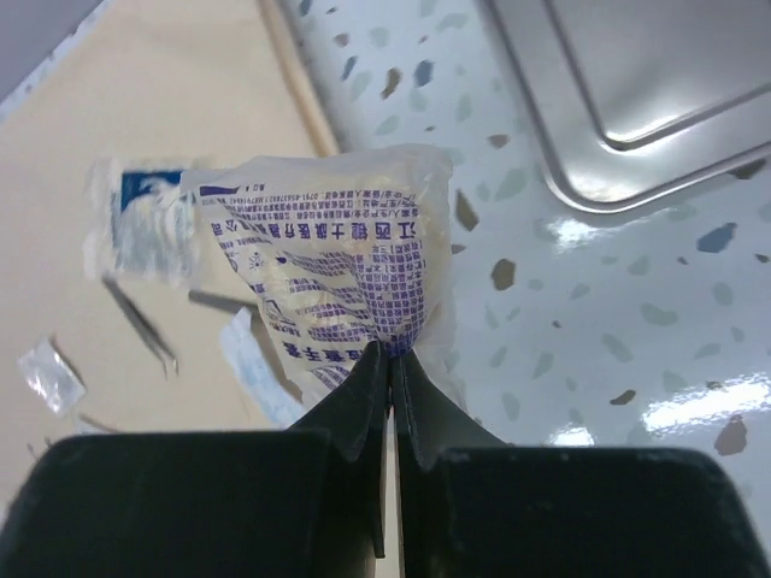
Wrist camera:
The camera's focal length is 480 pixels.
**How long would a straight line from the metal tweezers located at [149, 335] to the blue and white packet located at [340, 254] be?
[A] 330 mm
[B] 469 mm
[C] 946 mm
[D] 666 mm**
[A]

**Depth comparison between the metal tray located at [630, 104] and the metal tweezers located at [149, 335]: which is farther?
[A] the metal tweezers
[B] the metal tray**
[A]

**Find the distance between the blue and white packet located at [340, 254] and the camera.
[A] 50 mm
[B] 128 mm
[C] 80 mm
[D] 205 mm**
[B]

